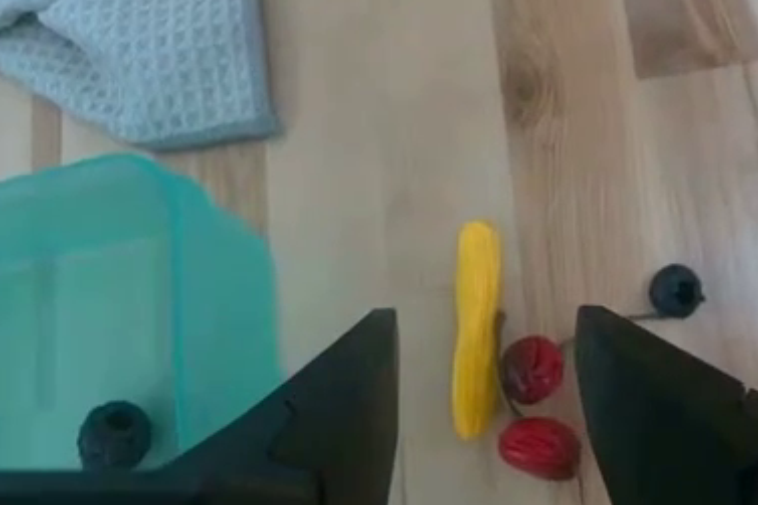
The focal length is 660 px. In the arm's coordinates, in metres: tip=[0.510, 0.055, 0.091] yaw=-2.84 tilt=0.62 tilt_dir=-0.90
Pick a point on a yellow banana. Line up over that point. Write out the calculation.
Yellow banana: pixel (473, 326)
Going straight down, the gripper lands at: (534, 342)
Offset right in the image ≈ -0.018 m
Offset up in the image ≈ 0.005 m
Image right, in the arm's axes = (cos(yaw), sin(yaw)) = (cos(-2.84), sin(-2.84)) = (-0.955, -0.297)
Image up, in the arm's axes = (-sin(yaw), cos(yaw)) = (0.297, -0.955)
Move = offset right × image right + offset up × image up = -0.018 × (-0.955, -0.297) + 0.005 × (0.297, -0.955) = (0.019, 0.001) m
Goal = tip + move = (0.510, 0.055) + (0.019, 0.001) = (0.529, 0.056) m
Distance to move = √(0.019² + 0.001²) = 0.019 m
Lined up before the move (within 0.02 m)? 0.019 < 0.02, so yes
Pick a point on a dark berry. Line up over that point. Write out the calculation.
Dark berry: pixel (678, 288)
Going straight down, the gripper lands at: (534, 342)
Offset right in the image ≈ 0.040 m
Offset up in the image ≈ 0.016 m
Image right, in the arm's axes = (cos(yaw), sin(yaw)) = (cos(-2.84), sin(-2.84)) = (-0.955, -0.297)
Image up, in the arm's axes = (-sin(yaw), cos(yaw)) = (0.297, -0.955)
Move = offset right × image right + offset up × image up = 0.040 × (-0.955, -0.297) + 0.016 × (0.297, -0.955) = (-0.033, -0.027) m
Goal = tip + move = (0.510, 0.055) + (-0.033, -0.027) = (0.477, 0.028) m
Distance to move = √((-0.033)² + (-0.027)²) = 0.043 m
Lined up before the move (within 0.02 m)? 0.043 ≥ 0.02, so no
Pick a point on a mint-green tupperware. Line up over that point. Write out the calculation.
Mint-green tupperware: pixel (3, 326)
Going straight down, the gripper lands at: (534, 342)
Offset right in the image ≈ -0.206 m
Offset up in the image ≈ 0.007 m
Image right, in the arm's axes = (cos(yaw), sin(yaw)) = (cos(-2.84), sin(-2.84)) = (-0.955, -0.297)
Image up, in the arm's axes = (-sin(yaw), cos(yaw)) = (0.297, -0.955)
Move = offset right × image right + offset up × image up = -0.206 × (-0.955, -0.297) + 0.007 × (0.297, -0.955) = (0.199, 0.054) m
Goal = tip + move = (0.510, 0.055) + (0.199, 0.054) = (0.709, 0.109) m
Distance to move = √(0.199² + 0.054²) = 0.206 m
Lined up before the move (within 0.02 m)? 0.206 ≥ 0.02, so no
